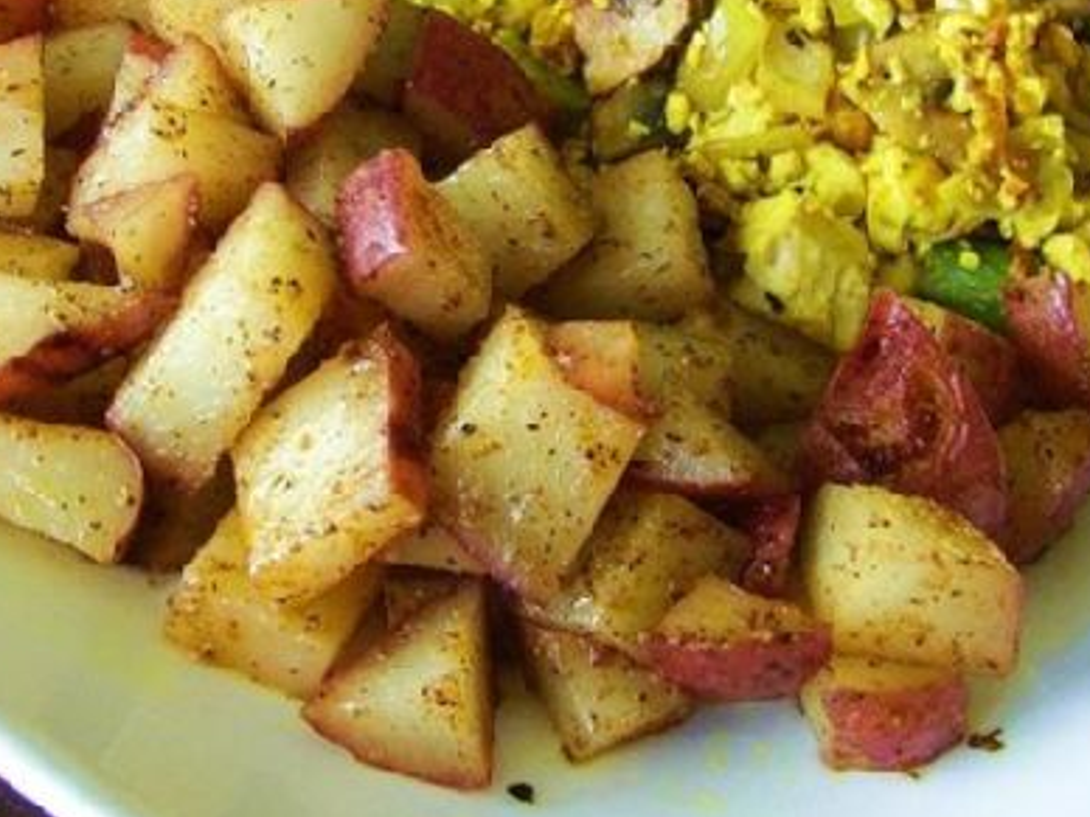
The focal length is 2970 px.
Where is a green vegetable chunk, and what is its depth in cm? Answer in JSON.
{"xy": [967, 279], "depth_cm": 40.9}
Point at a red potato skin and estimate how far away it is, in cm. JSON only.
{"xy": [905, 422], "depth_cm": 37.3}
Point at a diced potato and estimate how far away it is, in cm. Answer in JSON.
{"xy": [226, 341], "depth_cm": 36.4}
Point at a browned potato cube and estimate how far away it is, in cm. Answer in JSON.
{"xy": [262, 619], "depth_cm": 35.8}
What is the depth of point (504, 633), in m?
0.372
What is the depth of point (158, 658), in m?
0.364
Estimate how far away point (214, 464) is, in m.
0.367
